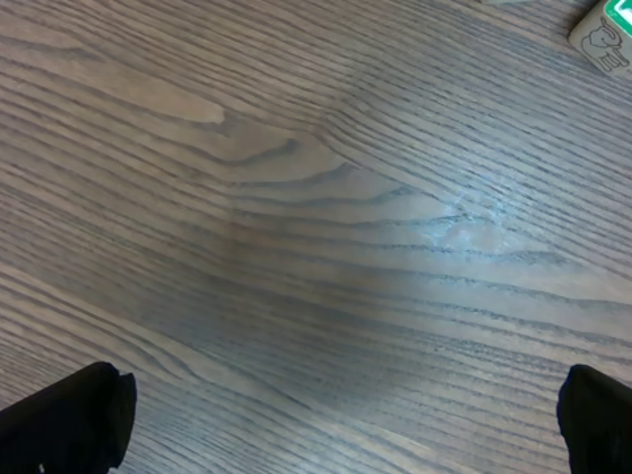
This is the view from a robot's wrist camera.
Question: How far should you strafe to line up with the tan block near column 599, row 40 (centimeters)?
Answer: Right 12.2 cm.

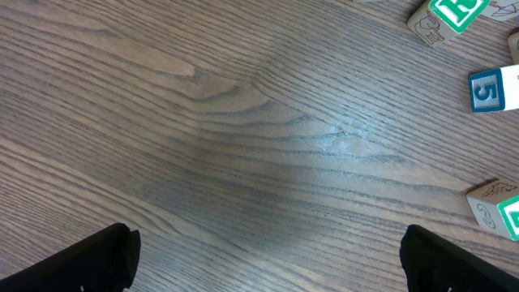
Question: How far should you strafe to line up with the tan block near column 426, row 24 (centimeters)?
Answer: Right 12.2 cm.

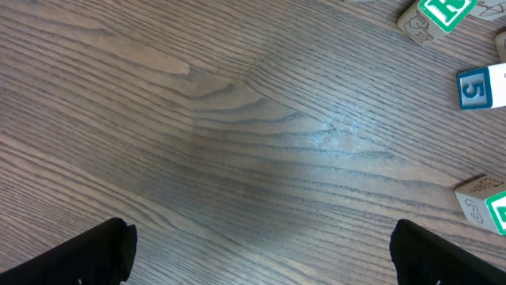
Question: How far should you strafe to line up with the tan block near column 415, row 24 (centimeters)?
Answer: Right 12.2 cm.

